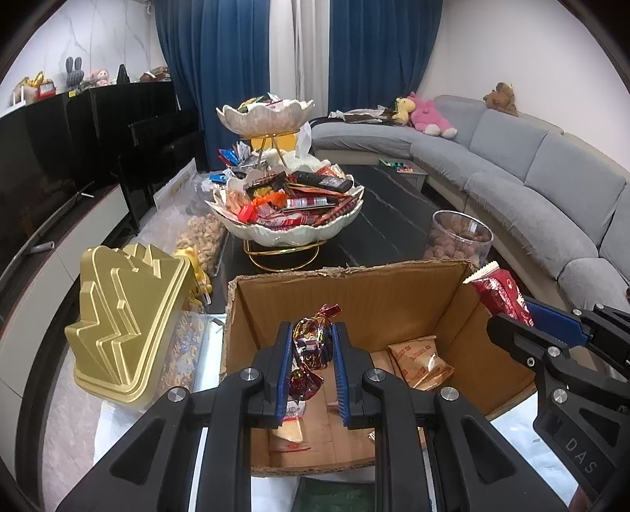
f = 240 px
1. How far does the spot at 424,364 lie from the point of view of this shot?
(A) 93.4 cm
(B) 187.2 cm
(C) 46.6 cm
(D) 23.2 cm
(D) 23.2 cm
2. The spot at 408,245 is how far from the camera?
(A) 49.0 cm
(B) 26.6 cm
(A) 49.0 cm
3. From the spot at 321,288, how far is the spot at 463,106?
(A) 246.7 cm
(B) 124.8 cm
(A) 246.7 cm
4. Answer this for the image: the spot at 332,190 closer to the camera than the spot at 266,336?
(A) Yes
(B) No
(B) No
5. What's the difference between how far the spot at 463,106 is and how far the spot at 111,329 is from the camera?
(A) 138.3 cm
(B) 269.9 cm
(A) 138.3 cm
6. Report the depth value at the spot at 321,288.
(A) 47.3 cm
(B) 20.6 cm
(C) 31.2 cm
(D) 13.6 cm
(B) 20.6 cm
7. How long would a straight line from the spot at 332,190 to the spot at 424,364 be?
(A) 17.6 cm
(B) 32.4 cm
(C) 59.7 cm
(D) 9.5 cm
(B) 32.4 cm
